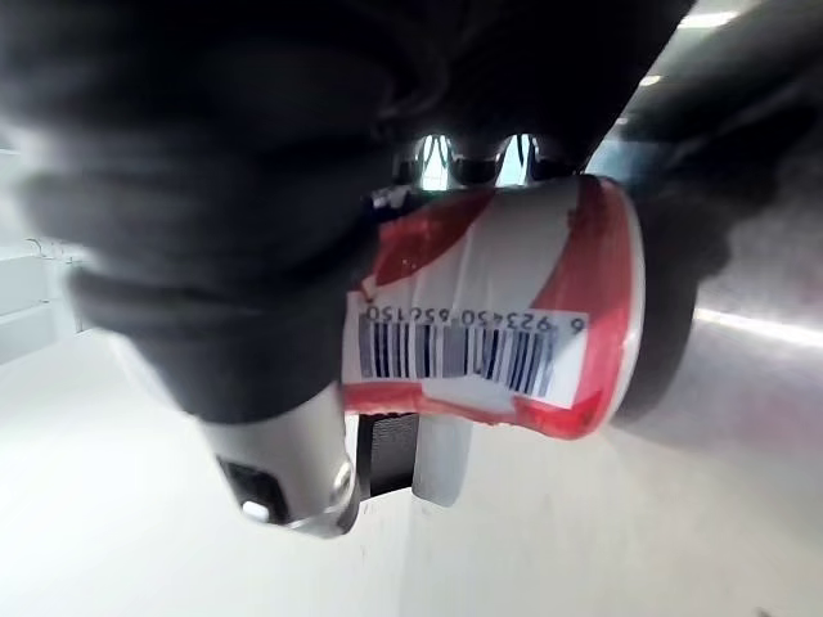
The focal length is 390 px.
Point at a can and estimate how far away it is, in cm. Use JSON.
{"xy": [495, 314], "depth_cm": 8.9}
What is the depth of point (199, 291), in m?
0.056
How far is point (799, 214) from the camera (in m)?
0.082
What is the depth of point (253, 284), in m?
0.057
